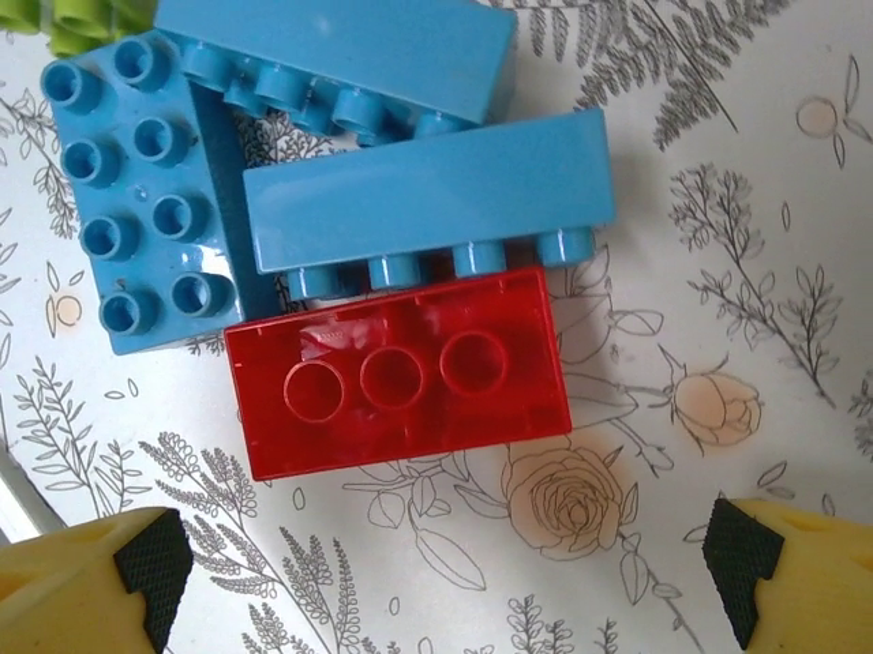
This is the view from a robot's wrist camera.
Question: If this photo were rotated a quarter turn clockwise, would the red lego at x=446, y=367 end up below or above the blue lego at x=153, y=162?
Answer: below

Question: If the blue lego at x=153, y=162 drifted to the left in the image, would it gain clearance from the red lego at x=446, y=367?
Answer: yes

